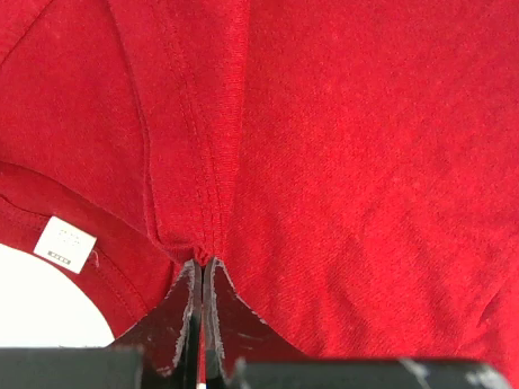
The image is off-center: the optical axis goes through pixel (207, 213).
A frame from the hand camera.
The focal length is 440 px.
Write the position of the white label relative to the camera as x, y, z, in meters, using the axes x right, y down, z forward.
Answer:
(-0.075, 0.016, 0.231)
